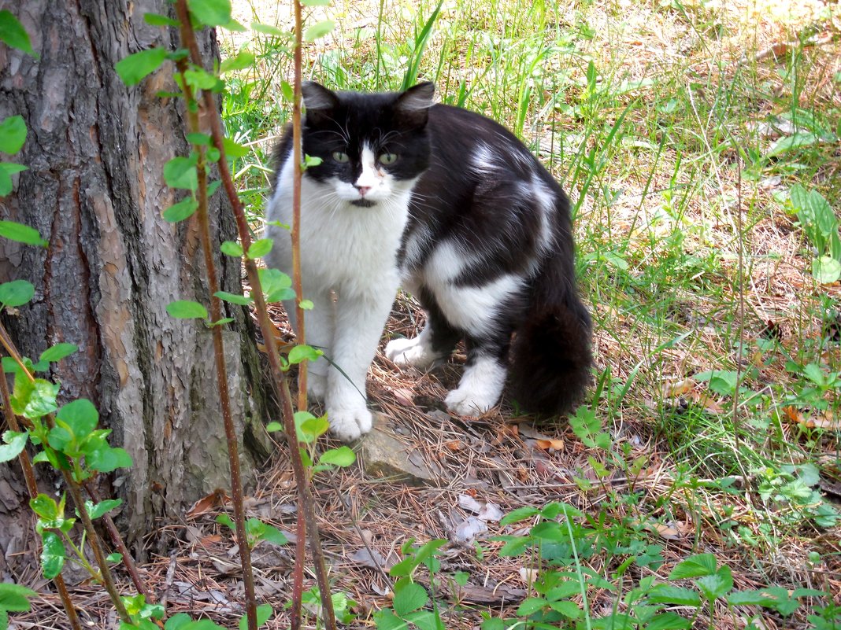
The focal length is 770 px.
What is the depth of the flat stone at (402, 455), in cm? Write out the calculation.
Endpoints: (372, 414), (438, 482)
Real size ≈ 29.1 cm
Size in pixels = √((438 - 372)² + (482 - 414)²) = 95 px
Distance = focal length · real size / size in pixels = 770 · 29.1 / 95 = 235.9 cm
